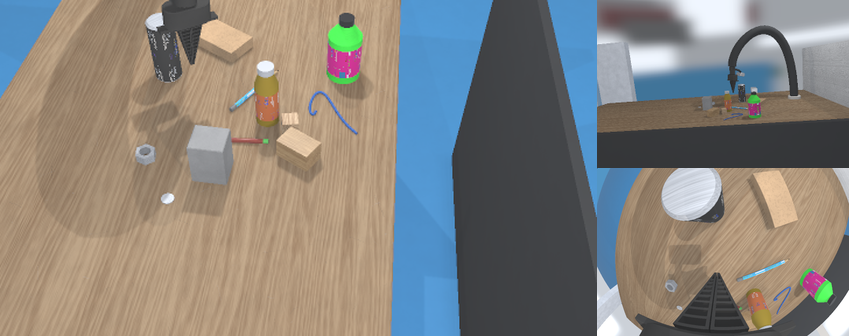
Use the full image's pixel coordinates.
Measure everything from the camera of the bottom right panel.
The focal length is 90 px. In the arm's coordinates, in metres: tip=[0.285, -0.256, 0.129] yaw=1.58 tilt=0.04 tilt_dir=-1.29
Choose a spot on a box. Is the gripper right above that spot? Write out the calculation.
Box: at (774, 198)
Spot straight below the gripper: (720, 254)
Gap right in the picture: about 0.105 m
Gap up in the picture: about 0.127 m
Picture right, in the arm's axes = (cos(yaw), sin(yaw)) = (cos(1.58), sin(1.58)) = (-0.009, 1.000)
Picture up, in the arm's axes = (-sin(yaw), cos(yaw)) = (-1.000, -0.009)
Move = gap right * picture right + gap up * picture up = 0.105 * (-0.009, 1.000) + 0.127 * (-1.000, -0.009) = (-0.128, 0.104) m
Target = tip + move = (0.285, -0.256) + (-0.128, 0.104) = (0.157, -0.152) m
Length of the move = sqrt((-0.128)^2 + 0.104^2) = 0.165 m
Lined up (within 0.02 m)? 0.165 >= 0.02, so no
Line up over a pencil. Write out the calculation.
Pencil: at (762, 270)
Spot straight below the gripper: (720, 254)
Gap right in the picture: about 0.099 m
Gap up in the picture: about -0.037 m
Picture right, in the arm's axes = (cos(yaw), sin(yaw)) = (cos(1.58), sin(1.58)) = (-0.009, 1.000)
Picture up, in the arm's axes = (-sin(yaw), cos(yaw)) = (-1.000, -0.009)
Move = gap right * picture right + gap up * picture up = 0.099 * (-0.009, 1.000) + (-0.037) * (-1.000, -0.009) = (0.036, 0.099) m
Target = tip + move = (0.285, -0.256) + (0.036, 0.099) = (0.321, -0.157) m
Length of the move = sqrt(0.036^2 + 0.099^2) = 0.105 m
Already lined up (within 0.02 m)? 0.105 >= 0.02, so no
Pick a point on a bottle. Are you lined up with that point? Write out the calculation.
Bottle: at (759, 309)
Spot straight below the gripper: (720, 254)
Gap right in the picture: about 0.084 m
Gap up in the picture: about -0.097 m
Picture right, in the arm's axes = (cos(yaw), sin(yaw)) = (cos(1.58), sin(1.58)) = (-0.009, 1.000)
Picture up, in the arm's axes = (-sin(yaw), cos(yaw)) = (-1.000, -0.009)
Move = gap right * picture right + gap up * picture up = 0.084 * (-0.009, 1.000) + (-0.097) * (-1.000, -0.009) = (0.096, 0.085) m
Target = tip + move = (0.285, -0.256) + (0.096, 0.085) = (0.381, -0.171) m
Length of the move = sqrt(0.096^2 + 0.085^2) = 0.128 m
Lined up (within 0.02 m)? 0.128 >= 0.02, so no
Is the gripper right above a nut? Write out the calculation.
Nut: at (672, 284)
Spot straight below the gripper: (720, 254)
Gap right in the picture: about -0.131 m
Gap up in the picture: about -0.086 m
Picture right, in the arm's axes = (cos(yaw), sin(yaw)) = (cos(1.58), sin(1.58)) = (-0.009, 1.000)
Picture up, in the arm's axes = (-sin(yaw), cos(yaw)) = (-1.000, -0.009)
Move = gap right * picture right + gap up * picture up = -0.131 * (-0.009, 1.000) + (-0.086) * (-1.000, -0.009) = (0.087, -0.130) m
Target = tip + move = (0.285, -0.256) + (0.087, -0.130) = (0.372, -0.386) m
Length of the move = sqrt(0.087^2 + (-0.130)^2) = 0.156 m
Lined up (within 0.02 m)? 0.156 >= 0.02, so no
